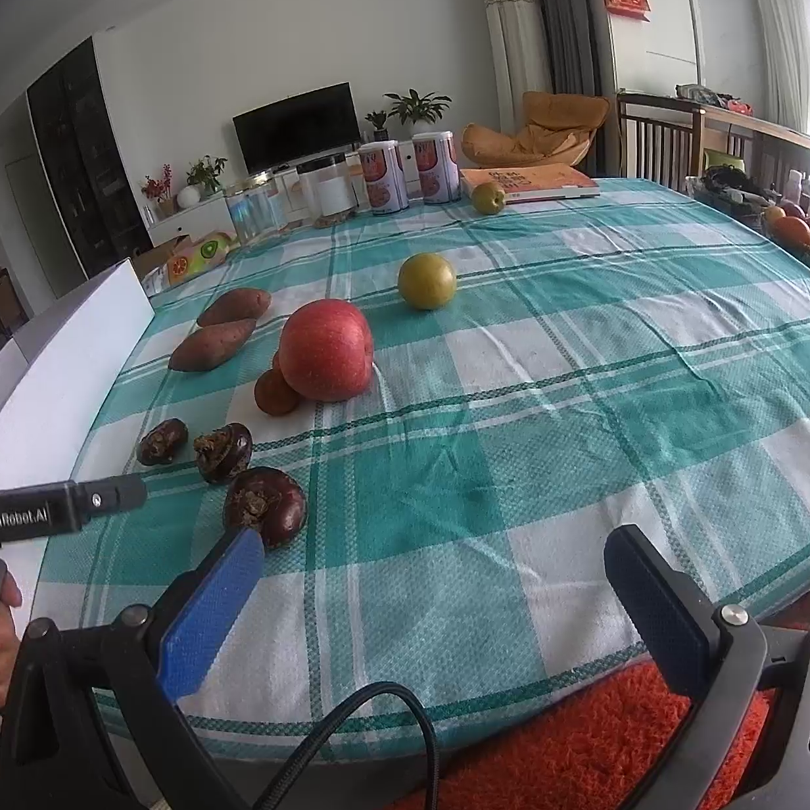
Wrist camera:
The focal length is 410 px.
I'm curious, is the green fruit at (427, 281) narrower than 100 millimeters? Return JSON.

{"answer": true}

I need the red apple at the orange book. Do I move it left or right in the picture? Return JSON.

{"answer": "right"}

With respect to the orange book at (531, 183), what is the relative position of the green fruit at (427, 281) along the camera's left/right, up/down and forward/back axes? [millimetres] Use signs: + is right and up and forward. Return JSON.

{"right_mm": -162, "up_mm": -256, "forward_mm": -234}

